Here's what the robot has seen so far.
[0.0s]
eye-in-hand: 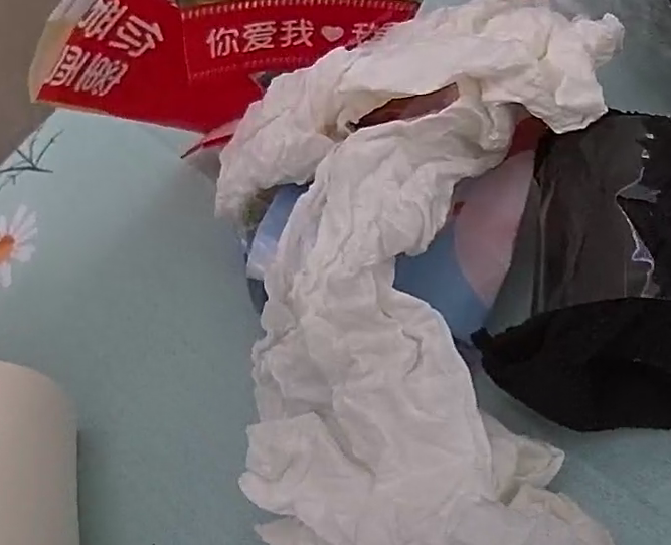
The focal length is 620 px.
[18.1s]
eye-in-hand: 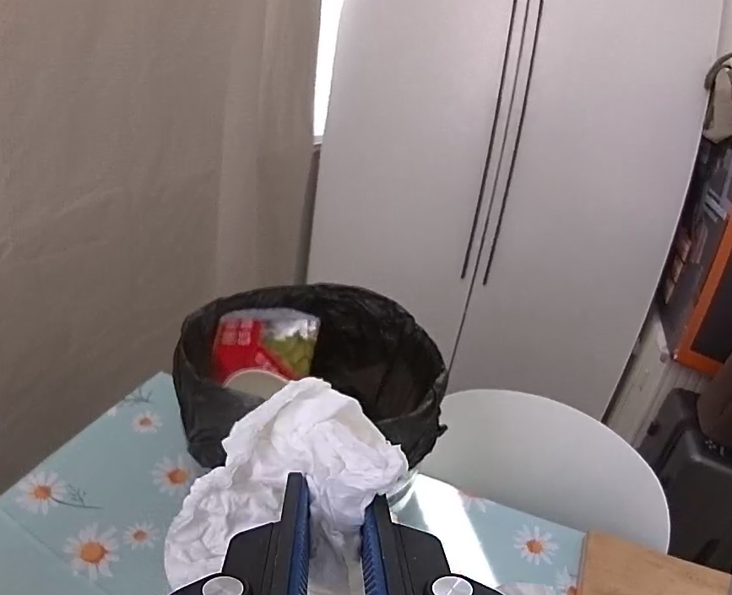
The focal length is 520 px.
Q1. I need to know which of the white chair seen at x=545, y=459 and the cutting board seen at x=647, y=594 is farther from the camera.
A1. white chair

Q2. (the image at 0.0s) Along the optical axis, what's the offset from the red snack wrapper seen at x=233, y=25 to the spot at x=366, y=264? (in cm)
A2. -4.8

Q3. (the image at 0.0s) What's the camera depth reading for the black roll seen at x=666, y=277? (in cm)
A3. 11.3

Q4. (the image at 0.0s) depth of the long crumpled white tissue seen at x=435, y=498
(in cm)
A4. 9.9

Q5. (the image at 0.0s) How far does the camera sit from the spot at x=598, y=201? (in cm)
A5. 12.7

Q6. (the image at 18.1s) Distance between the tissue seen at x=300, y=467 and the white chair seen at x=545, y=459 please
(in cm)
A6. 57.7

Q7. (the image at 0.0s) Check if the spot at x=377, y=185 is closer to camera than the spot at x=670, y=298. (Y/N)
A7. N.

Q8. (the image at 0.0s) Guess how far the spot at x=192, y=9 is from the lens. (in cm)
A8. 17.0

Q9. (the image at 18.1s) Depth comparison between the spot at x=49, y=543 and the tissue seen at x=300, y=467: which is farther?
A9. spot at x=49, y=543

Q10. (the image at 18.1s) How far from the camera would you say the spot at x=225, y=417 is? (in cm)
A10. 33.9

